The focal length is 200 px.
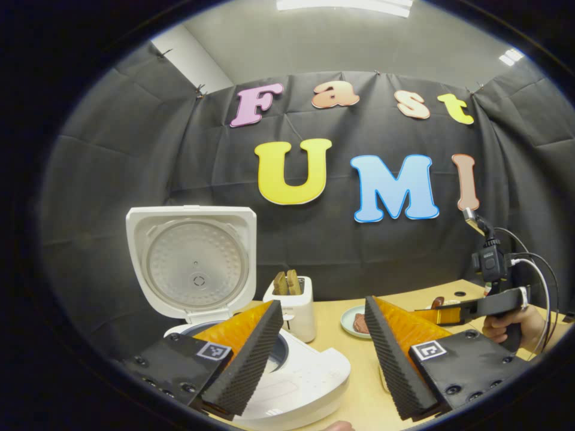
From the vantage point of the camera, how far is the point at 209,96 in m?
0.982

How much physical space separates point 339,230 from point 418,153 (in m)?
0.548

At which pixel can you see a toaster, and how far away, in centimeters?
(296, 305), 45.4 centimeters

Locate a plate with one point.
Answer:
[347,323]

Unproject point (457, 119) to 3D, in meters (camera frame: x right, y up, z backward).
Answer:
(0.845, 0.598, -0.572)

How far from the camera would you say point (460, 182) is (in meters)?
0.595

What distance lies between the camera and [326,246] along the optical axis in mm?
766

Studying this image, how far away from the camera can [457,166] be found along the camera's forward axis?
0.595 m

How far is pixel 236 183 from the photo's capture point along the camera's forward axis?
0.854m

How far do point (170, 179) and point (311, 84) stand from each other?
0.960 meters

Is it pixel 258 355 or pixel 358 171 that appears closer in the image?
pixel 258 355

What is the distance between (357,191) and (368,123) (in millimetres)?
390

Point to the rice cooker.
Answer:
[273, 383]

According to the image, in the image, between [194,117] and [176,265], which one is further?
[194,117]

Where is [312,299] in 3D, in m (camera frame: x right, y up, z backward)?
(0.064, -0.278, -0.509)

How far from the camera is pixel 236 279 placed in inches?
15.18

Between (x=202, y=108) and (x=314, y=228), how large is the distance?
3.620ft

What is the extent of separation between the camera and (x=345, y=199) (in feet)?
2.461

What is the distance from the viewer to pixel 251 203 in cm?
83.3

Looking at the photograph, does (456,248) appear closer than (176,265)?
No
